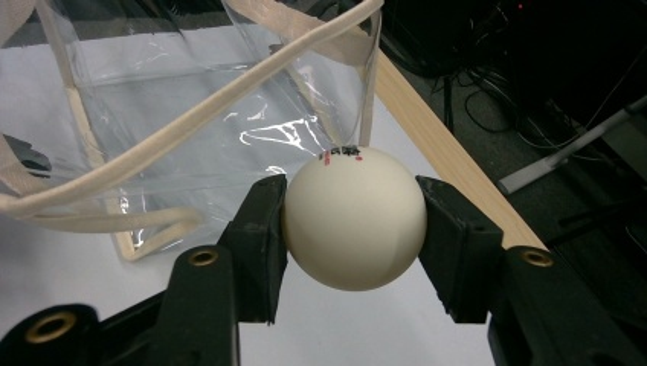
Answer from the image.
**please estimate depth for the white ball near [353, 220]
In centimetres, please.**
7.9 centimetres

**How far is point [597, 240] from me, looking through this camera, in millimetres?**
1336 millimetres

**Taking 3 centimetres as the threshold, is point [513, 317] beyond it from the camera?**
yes

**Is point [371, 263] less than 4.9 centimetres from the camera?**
no

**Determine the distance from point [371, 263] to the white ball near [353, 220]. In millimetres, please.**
11 millimetres

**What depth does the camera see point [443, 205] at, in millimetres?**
81 millimetres

